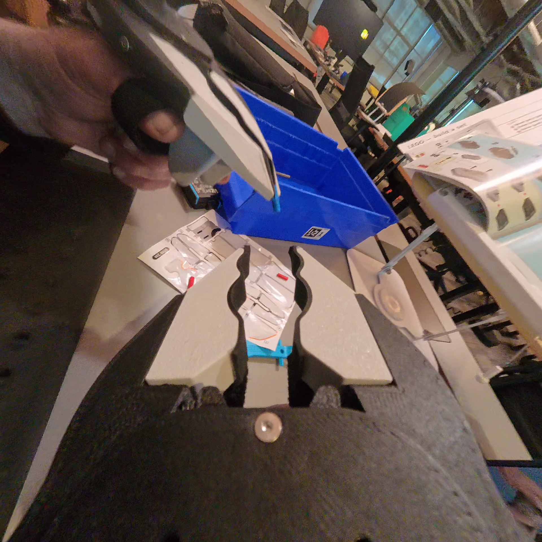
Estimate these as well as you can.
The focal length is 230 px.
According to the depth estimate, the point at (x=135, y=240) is 9.3 inches from the camera.
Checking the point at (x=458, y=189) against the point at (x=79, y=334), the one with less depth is the point at (x=79, y=334).
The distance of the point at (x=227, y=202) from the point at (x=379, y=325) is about 10.1 inches.
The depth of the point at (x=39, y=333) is 5.8 inches.
